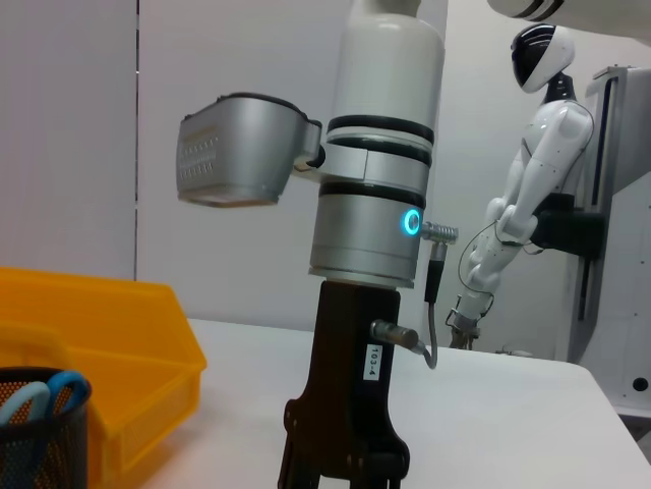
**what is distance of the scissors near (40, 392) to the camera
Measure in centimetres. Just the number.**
30.0

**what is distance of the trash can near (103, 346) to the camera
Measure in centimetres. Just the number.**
51.0

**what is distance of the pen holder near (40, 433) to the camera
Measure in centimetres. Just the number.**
28.8

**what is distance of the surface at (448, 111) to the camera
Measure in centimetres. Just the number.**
242.8

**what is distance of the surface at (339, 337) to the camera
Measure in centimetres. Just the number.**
31.3

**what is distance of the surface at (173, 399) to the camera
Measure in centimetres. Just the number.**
44.9

